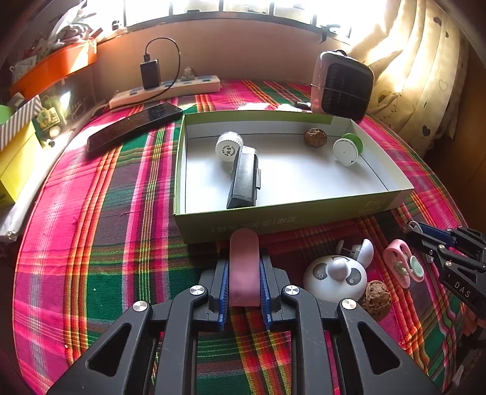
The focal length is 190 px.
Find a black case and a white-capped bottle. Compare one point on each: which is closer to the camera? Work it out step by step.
Black case: at (244, 179), depth: about 13.6 cm
White-capped bottle: at (229, 147), depth: about 17.6 cm
Depths: 13.6 < 17.6
Closer: black case
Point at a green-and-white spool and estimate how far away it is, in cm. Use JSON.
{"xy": [348, 149], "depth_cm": 19.2}
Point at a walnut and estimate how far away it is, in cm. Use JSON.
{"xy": [315, 137], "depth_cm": 20.8}
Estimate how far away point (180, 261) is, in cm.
12.5
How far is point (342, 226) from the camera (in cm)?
15.1
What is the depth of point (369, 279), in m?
0.12
